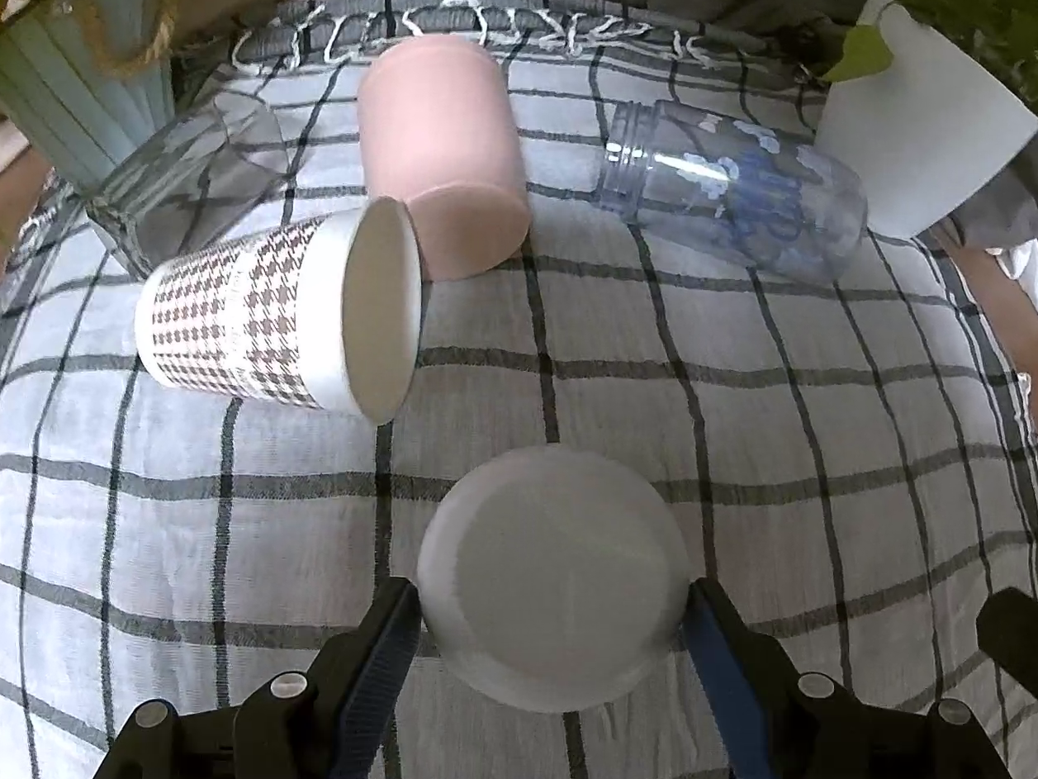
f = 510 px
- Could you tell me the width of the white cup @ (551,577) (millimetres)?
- 58 millimetres.
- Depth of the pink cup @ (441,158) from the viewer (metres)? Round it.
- 0.16 metres.
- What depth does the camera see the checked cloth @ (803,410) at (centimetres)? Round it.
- 20 centimetres.
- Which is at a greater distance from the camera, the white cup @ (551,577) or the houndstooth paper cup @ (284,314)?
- The houndstooth paper cup.
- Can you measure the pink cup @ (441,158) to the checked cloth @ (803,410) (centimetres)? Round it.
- 18 centimetres.
